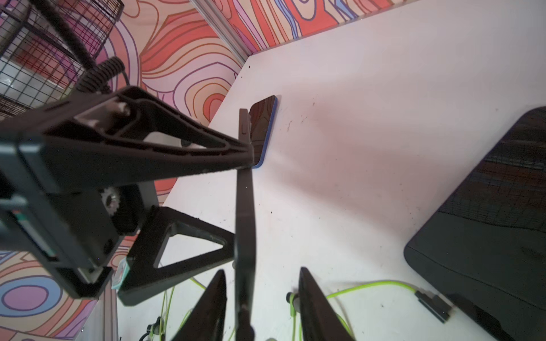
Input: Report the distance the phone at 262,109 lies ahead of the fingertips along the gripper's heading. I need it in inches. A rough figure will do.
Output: 13 inches.
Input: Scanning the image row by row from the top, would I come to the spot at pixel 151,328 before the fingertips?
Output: No.
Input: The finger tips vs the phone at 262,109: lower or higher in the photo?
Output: Lower.
